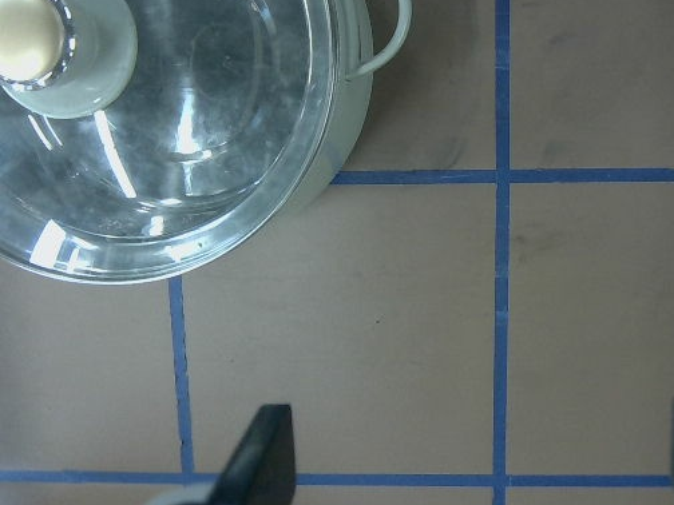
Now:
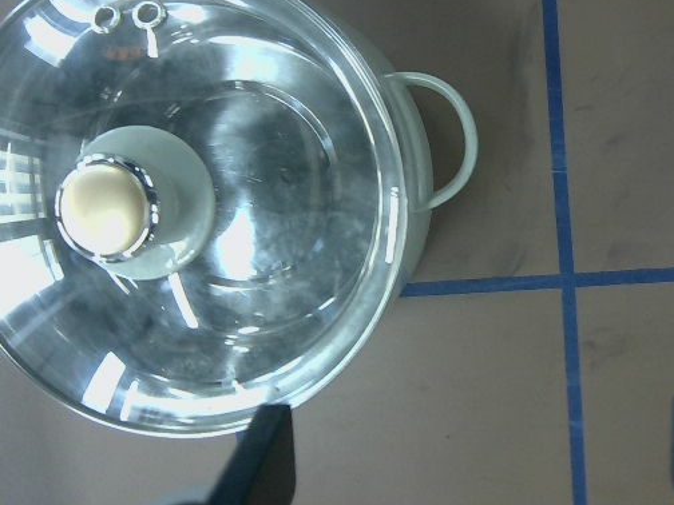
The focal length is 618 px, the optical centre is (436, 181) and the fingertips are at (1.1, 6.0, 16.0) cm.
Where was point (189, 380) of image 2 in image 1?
[112, 235]
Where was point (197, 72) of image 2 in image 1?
out of view
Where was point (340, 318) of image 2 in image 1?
[264, 178]
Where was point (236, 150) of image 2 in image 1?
[172, 19]
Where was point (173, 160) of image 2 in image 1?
out of view
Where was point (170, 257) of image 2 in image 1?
[90, 98]
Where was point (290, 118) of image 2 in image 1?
out of view
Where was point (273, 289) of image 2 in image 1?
[209, 163]
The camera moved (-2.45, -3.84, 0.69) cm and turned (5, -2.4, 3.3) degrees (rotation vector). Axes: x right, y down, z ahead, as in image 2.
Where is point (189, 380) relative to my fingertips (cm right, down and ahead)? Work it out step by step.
Match in image 1: (112, 235)
Lens distortion: small
With the camera's turn undone = (112, 235) rotated by (-5, 2.4, -3.3) degrees = (146, 306)
Shift in y = 306 - 380 = -74 px
Pixels from centre = 306 - 181 = 125 px
Depth = (focal length * move down - pixels from centre * move ahead) / shift = (618 * (-3.84) - 125 * 0.69) / (-74) = (-2373.12 - 86.25) / (-74) = -2459.37 / (-74) = 33.2 cm
Right of the camera = (x - centre x) * depth / focal length = (189 - 436) * 33.2 / 618 = -13.3 cm
Down from the camera = (y - centre y) * depth / focal length = (380 - 181) * 33.2 / 618 = 10.7 cm
From the fingertips = (right, down, depth) - fingertips = (-13.3, 10.7, 33.2) - (1.1, 6.0, 16.0) = (-14.4, 4.7, 17.2) cm
Between the fingers? no
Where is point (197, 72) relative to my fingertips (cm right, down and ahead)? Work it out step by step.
Match in image 1: out of view, so can't triangulate
Depth: about 34.6 cm
Right of the camera = (x - centre x) * depth / focal length = (197 - 436) * 34.6 / 618 = -13.4 cm
Down from the camera = (y - centre y) * depth / focal length = (72 - 181) * 34.6 / 618 = -6.1 cm
From the fingertips = (right, down, depth) - fingertips = (-13.4, -6.1, 34.6) - (1.1, 6.0, 16.0) = (-14.5, -12.1, 18.6) cm
Between the fingers? no
